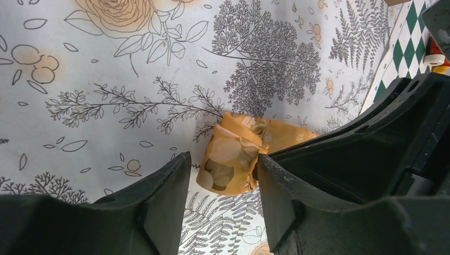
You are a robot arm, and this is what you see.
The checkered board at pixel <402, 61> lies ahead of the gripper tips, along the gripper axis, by 22.7 centimetres.
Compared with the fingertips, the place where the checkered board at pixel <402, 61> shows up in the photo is higher.
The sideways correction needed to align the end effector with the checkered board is 27.7 centimetres to the right.
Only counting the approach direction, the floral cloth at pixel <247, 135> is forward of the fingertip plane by 0.8 centimetres.
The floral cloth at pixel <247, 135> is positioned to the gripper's right.
